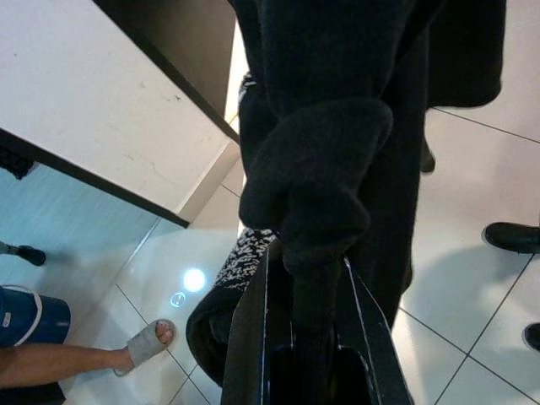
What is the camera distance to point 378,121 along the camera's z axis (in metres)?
0.068

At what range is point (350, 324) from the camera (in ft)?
0.227

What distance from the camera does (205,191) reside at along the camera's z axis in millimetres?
1209

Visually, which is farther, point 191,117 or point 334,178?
point 191,117

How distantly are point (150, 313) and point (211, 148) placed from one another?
0.645m

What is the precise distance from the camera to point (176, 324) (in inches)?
46.74

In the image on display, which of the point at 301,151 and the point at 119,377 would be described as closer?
the point at 301,151

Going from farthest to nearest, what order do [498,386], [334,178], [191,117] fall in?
1. [191,117]
2. [498,386]
3. [334,178]

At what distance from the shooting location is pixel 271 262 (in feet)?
0.262

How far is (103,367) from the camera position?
1093 mm

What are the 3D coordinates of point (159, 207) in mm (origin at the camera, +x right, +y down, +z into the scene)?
(-354, 14, 1077)

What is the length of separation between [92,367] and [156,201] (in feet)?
1.801

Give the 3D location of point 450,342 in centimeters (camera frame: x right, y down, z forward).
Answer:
(43.4, 33.9, 82.7)

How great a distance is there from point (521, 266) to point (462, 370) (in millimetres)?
287

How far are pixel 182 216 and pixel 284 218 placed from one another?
1144 mm

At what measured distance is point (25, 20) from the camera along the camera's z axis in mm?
665

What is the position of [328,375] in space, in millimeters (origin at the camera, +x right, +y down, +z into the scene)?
(11, 34, 67)

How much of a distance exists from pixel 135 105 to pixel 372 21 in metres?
0.930

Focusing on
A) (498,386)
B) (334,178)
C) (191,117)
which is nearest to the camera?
(334,178)

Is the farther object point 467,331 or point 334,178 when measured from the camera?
point 467,331

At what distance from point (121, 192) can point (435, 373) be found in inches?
36.79

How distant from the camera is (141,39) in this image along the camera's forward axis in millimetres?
842

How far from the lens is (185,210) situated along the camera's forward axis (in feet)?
3.822
